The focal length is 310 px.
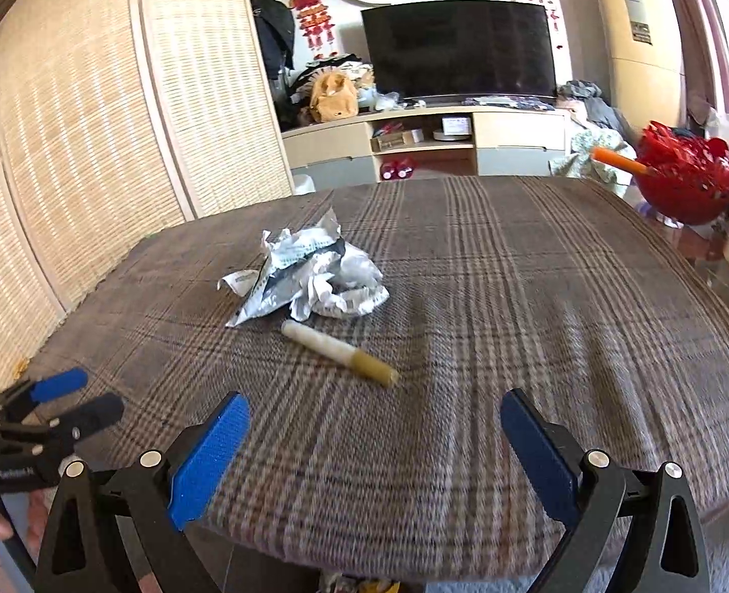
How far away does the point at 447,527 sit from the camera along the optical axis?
108 mm

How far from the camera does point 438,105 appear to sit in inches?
52.24

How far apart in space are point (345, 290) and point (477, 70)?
1.774 meters

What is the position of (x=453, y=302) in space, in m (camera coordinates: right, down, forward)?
(0.068, 0.005, 0.234)

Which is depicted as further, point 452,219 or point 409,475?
point 452,219

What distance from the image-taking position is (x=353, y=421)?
167 mm

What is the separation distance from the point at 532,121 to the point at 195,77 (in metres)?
1.357

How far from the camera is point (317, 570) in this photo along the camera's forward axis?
4.09 inches

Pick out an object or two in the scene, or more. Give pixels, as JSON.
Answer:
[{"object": "red basket", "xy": [688, 177]}]

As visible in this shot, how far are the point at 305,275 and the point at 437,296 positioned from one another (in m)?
0.105

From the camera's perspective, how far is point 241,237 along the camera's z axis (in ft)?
1.467

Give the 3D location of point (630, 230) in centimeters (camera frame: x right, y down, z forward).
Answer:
(32.3, -8.5, 27.3)

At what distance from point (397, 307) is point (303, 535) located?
173 mm

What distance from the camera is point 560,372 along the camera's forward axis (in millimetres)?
161

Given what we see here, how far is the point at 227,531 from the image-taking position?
0.121 metres

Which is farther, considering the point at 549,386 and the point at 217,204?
the point at 217,204

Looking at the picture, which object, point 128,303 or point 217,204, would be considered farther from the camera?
point 217,204

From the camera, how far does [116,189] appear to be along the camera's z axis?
58.8 cm
